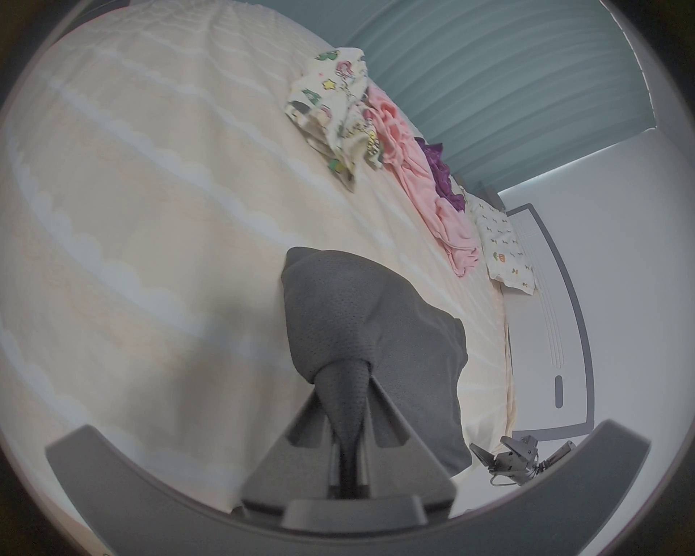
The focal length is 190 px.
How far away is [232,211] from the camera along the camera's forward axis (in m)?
0.108

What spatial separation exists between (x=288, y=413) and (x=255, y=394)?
0.99 inches

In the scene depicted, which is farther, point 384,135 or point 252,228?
point 384,135

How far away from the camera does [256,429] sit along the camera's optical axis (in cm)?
8.2

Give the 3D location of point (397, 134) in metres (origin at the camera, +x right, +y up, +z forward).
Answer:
(0.076, 0.217, 0.235)

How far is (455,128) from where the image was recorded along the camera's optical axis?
1010 mm

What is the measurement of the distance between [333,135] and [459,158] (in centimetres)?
160.8

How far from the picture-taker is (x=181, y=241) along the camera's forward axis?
83mm

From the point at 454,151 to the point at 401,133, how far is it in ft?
4.678

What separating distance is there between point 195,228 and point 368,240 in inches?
6.13

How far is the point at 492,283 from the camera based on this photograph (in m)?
0.831

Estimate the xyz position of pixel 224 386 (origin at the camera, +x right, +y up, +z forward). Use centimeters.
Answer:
(-6.5, -5.8, 8.1)

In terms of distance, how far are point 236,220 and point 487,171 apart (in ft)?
6.203

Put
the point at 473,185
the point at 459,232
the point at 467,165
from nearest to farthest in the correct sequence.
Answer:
the point at 459,232, the point at 467,165, the point at 473,185

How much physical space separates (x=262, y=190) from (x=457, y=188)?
1.231 metres

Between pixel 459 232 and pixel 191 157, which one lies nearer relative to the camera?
pixel 191 157

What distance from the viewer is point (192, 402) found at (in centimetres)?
6.7

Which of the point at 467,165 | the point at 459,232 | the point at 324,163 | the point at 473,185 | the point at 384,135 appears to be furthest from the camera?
the point at 473,185

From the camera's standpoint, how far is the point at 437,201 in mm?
343

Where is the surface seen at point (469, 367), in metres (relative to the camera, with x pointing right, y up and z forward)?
(0.258, -0.187, 0.329)

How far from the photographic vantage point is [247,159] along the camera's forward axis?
0.407ft

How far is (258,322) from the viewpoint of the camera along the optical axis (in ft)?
0.341

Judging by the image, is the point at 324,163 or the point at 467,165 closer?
the point at 324,163
